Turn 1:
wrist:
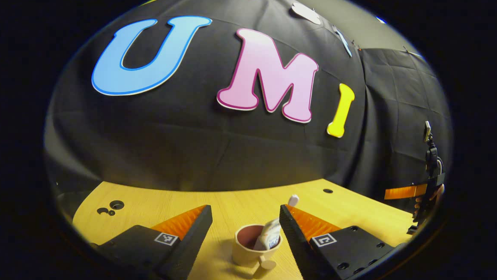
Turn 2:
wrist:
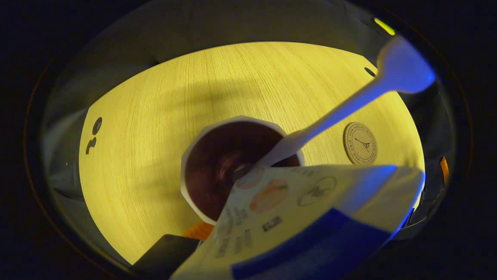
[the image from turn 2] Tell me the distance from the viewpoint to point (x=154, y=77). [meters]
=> 0.227
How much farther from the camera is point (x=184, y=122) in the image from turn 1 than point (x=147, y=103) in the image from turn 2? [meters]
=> 0.115
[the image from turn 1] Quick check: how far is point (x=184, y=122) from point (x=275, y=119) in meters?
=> 0.267
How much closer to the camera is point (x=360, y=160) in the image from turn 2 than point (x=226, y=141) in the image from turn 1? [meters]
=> 0.200
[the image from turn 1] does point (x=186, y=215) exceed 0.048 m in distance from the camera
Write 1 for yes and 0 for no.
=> 1
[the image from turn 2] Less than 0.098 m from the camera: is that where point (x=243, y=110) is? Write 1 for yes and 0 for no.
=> 0
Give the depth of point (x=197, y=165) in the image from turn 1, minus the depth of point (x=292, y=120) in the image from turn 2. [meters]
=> 0.174
